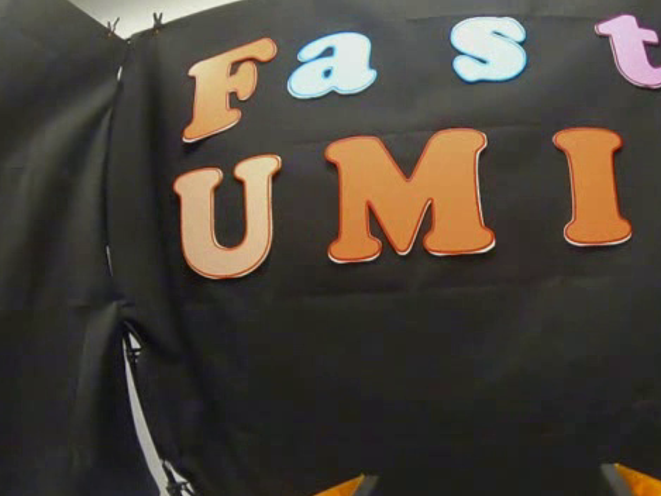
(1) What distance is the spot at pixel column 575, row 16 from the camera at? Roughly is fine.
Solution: 116 cm.
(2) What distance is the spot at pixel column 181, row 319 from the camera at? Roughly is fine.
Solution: 142 cm.
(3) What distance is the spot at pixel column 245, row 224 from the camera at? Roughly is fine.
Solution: 133 cm.
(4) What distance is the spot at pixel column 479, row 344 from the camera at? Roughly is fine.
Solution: 107 cm.
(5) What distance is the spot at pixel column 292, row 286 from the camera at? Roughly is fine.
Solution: 125 cm.
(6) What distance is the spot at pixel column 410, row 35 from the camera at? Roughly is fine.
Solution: 130 cm.
